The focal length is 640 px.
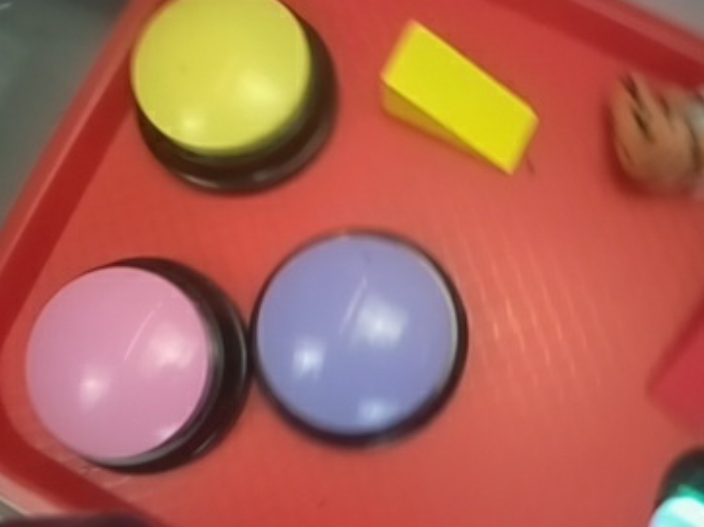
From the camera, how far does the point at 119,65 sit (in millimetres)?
280

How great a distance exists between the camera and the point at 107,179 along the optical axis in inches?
11.27

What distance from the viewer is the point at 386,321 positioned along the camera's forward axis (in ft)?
0.754

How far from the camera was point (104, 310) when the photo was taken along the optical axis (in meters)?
0.240

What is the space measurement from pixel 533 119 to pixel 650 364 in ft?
0.369

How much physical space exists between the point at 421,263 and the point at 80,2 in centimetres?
23.7

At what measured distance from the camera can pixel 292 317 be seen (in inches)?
9.22

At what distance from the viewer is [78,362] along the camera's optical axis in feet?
0.779

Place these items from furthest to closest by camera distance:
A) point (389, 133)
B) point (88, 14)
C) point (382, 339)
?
point (88, 14), point (389, 133), point (382, 339)

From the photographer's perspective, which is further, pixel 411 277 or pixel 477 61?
pixel 477 61

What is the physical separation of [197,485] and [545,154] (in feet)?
0.651

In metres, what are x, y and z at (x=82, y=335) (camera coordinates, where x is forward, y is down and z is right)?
(0.239, 0.026, -0.098)

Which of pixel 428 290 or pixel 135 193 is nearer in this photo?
pixel 428 290

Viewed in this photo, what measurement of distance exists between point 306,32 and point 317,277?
10.5 cm

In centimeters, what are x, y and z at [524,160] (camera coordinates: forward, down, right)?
(27.1, -4.4, 7.2)

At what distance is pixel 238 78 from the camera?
249 millimetres

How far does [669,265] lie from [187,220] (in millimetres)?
203

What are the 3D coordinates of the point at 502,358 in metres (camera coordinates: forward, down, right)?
(0.254, 0.038, 0.060)

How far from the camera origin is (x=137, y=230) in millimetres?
280

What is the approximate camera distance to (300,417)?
0.235 m

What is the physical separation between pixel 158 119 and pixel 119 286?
0.065m

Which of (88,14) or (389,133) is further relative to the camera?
(88,14)

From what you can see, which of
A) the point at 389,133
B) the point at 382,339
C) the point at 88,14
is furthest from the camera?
the point at 88,14
